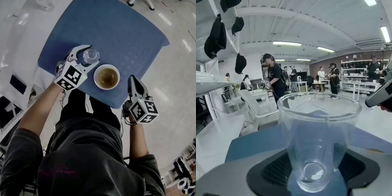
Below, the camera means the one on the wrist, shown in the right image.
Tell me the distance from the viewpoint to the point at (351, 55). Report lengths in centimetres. about 319 centimetres
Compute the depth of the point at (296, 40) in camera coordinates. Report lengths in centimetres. about 325 centimetres
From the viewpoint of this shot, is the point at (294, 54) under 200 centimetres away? no
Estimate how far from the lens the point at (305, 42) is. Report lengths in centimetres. about 347 centimetres
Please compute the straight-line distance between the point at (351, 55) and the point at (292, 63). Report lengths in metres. about 3.63 metres
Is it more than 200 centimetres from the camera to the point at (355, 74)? yes
